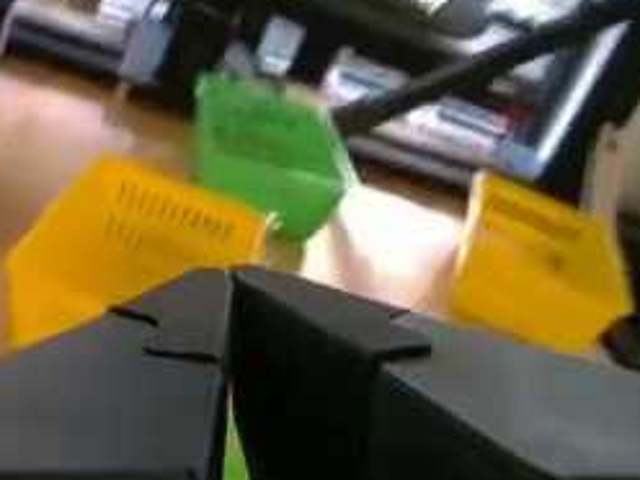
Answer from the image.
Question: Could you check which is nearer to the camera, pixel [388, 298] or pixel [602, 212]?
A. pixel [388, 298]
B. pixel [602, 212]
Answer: A. pixel [388, 298]

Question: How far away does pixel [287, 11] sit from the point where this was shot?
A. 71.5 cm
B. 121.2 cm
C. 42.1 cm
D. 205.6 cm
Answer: B. 121.2 cm

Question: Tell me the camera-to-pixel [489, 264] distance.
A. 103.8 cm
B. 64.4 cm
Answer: B. 64.4 cm

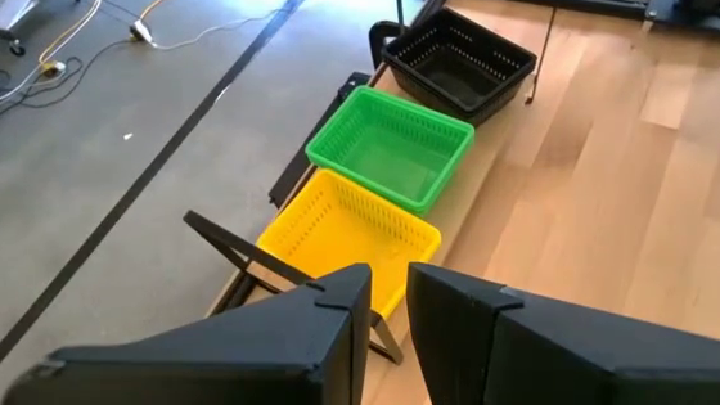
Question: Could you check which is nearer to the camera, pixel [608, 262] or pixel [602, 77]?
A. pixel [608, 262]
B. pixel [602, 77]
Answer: A. pixel [608, 262]

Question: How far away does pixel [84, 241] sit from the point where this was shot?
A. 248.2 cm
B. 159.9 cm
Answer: B. 159.9 cm

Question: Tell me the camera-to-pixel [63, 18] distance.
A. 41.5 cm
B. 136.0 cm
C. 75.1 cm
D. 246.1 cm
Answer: D. 246.1 cm

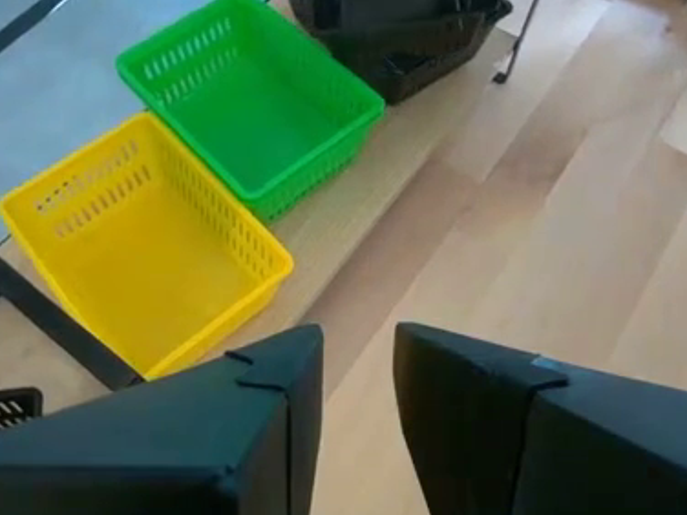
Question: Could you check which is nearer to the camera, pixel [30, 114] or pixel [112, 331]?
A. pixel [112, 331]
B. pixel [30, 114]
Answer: A. pixel [112, 331]

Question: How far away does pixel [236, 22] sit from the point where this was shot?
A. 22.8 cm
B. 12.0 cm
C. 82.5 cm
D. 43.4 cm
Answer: D. 43.4 cm

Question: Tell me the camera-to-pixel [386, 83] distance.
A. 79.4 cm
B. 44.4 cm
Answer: B. 44.4 cm

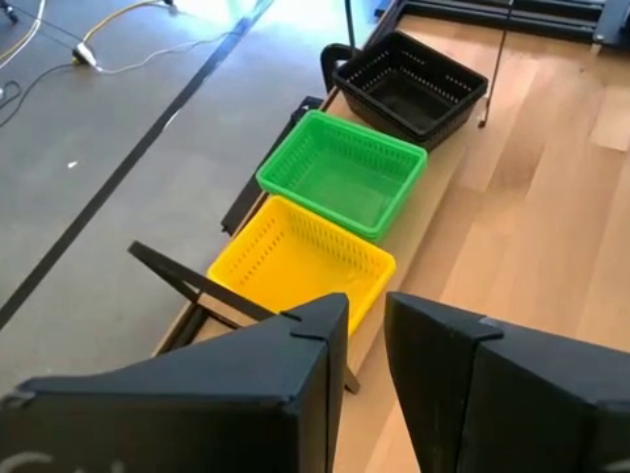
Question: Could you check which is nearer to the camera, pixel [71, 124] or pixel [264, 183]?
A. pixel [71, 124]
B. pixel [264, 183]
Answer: B. pixel [264, 183]

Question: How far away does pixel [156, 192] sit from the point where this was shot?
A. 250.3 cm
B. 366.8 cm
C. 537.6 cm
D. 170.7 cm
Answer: D. 170.7 cm

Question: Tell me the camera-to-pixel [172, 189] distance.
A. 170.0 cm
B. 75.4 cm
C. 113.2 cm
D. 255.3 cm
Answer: A. 170.0 cm

